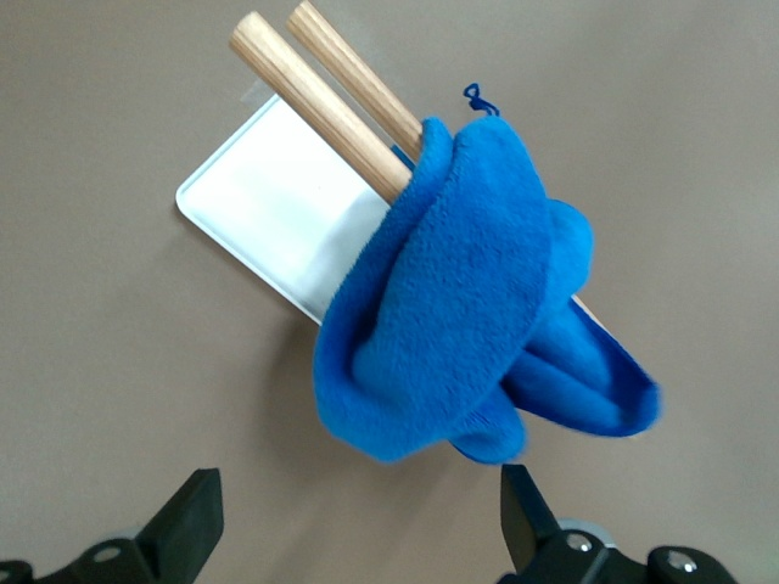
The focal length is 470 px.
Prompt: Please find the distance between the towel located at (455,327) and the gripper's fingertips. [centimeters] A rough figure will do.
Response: 6cm.

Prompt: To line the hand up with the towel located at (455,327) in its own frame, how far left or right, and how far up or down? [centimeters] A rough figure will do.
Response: 3cm to the right, 5cm up.

